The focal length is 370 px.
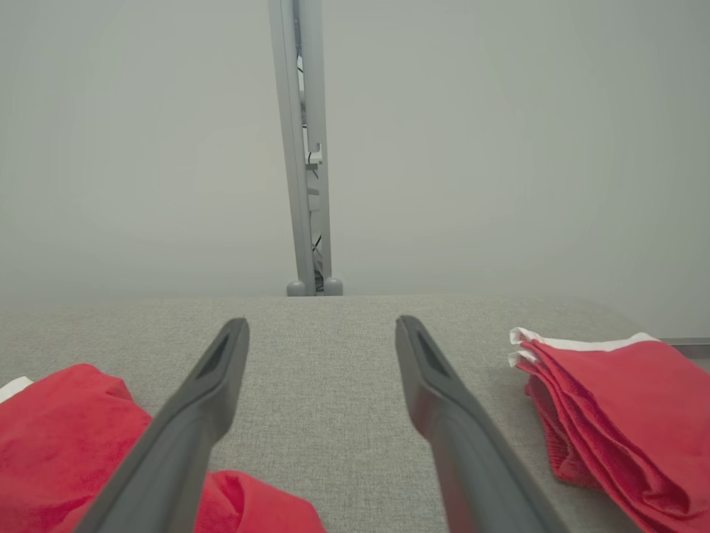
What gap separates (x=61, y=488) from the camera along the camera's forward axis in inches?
6.63

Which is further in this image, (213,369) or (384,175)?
(384,175)

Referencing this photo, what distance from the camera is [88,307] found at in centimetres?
43.7

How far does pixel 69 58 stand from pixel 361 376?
682 millimetres

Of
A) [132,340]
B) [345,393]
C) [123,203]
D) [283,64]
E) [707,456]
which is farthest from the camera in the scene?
[123,203]

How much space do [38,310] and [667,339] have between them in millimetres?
1188

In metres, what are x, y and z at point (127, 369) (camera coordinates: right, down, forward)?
(-0.208, 0.094, 0.308)

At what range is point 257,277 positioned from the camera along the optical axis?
743mm

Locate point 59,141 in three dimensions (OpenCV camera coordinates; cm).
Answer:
(-52.3, -22.3, 60.5)

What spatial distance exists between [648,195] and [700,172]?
0.298ft

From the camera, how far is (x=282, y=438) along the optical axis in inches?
9.67

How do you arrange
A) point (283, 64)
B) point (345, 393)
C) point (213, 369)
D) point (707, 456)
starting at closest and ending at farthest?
point (213, 369), point (707, 456), point (345, 393), point (283, 64)

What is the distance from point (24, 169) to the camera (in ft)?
2.023

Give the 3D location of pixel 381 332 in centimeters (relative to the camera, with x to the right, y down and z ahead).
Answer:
(2.6, 6.7, 37.3)

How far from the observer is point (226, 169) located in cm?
64.9

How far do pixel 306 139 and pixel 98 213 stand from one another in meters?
0.423

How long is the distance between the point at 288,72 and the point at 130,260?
1.544ft

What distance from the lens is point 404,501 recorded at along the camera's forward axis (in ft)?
0.689

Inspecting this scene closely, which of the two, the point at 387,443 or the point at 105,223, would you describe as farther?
the point at 105,223

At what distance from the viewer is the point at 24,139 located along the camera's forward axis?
598 millimetres

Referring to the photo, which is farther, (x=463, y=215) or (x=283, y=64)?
(x=463, y=215)

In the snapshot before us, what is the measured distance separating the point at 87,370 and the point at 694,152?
936 millimetres

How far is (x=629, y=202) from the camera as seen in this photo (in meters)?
0.711
